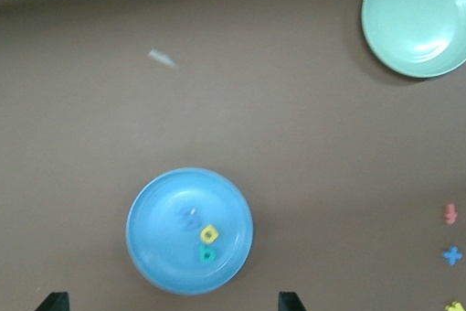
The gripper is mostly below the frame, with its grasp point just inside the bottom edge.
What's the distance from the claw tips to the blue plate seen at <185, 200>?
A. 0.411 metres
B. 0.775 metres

A. 0.411 metres

